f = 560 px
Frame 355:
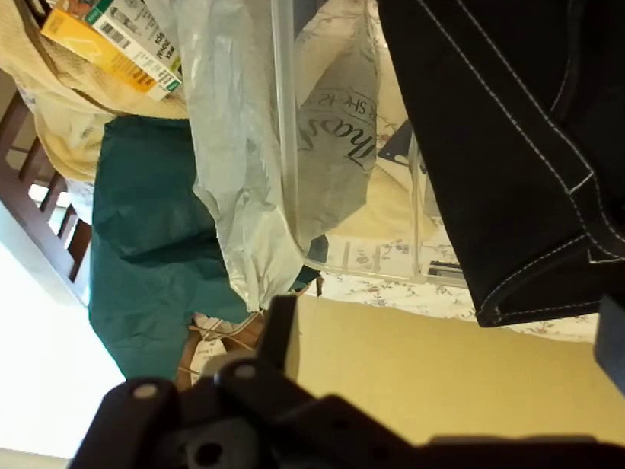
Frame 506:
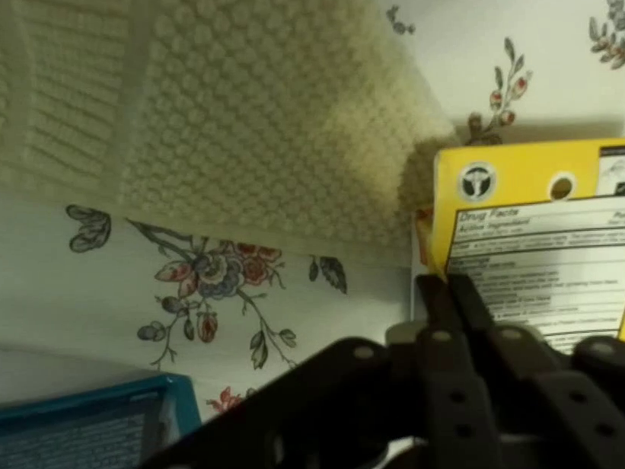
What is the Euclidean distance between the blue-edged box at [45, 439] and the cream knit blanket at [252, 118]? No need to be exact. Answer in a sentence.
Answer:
The cream knit blanket at [252, 118] lies at a distance from the blue-edged box at [45, 439] of about 11 cm.
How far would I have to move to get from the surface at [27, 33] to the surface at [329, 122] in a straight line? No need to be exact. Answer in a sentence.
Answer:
A string stretched from the surface at [27, 33] to the surface at [329, 122] would measure 7 cm.
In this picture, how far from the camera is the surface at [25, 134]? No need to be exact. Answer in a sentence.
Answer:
The surface at [25, 134] sits 14 cm from the camera.
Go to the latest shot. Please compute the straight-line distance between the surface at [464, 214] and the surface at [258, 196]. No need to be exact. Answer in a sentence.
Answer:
The vector from the surface at [464, 214] to the surface at [258, 196] has a length of 6 cm.
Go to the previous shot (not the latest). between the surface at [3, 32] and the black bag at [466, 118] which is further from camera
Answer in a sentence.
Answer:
Between the surface at [3, 32] and the black bag at [466, 118], the one lying at greater depth is the surface at [3, 32].
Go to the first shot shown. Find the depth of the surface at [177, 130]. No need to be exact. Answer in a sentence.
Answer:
The surface at [177, 130] is at a depth of 64 cm.
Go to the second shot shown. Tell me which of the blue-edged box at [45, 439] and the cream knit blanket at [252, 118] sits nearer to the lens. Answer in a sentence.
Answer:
Between the blue-edged box at [45, 439] and the cream knit blanket at [252, 118], the one that comes first in depth is the cream knit blanket.
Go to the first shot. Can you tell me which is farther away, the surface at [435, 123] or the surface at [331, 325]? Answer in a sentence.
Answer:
Of the surface at [435, 123] and the surface at [331, 325], the one sitting further away is the surface at [331, 325].
